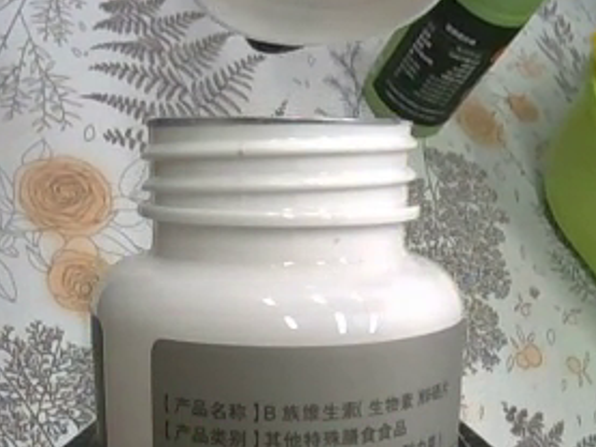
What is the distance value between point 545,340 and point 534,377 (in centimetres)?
2.3

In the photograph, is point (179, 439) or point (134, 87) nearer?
point (179, 439)

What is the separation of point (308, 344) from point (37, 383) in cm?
23.9

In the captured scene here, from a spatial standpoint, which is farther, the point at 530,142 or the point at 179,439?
the point at 530,142

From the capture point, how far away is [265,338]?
9.2 centimetres

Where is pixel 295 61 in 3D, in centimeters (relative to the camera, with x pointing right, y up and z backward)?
(-0.1, 8.3, -45.0)

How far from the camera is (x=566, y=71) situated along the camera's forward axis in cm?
54.0

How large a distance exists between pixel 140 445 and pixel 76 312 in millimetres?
239

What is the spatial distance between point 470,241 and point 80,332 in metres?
0.202

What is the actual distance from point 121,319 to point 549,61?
48.6 centimetres

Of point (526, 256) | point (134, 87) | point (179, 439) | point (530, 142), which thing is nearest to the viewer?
point (179, 439)

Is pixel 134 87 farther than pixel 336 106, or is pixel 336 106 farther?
pixel 336 106

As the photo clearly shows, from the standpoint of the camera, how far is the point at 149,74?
0.408m

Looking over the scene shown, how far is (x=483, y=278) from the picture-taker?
1.368 ft

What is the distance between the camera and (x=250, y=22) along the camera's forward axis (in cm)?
14.1

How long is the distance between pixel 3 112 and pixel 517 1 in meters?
0.226

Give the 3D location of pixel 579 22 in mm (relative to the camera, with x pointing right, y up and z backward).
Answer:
(185, 131, -575)

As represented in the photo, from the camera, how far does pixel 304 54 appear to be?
1.491ft

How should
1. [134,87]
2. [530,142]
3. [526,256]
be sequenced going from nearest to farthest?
[134,87] < [526,256] < [530,142]

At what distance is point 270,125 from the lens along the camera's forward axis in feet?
0.314

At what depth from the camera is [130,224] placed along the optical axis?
1.175ft

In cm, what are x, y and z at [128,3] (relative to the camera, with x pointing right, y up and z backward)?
(-8.4, 10.7, -42.9)

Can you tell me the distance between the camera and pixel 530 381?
393 mm
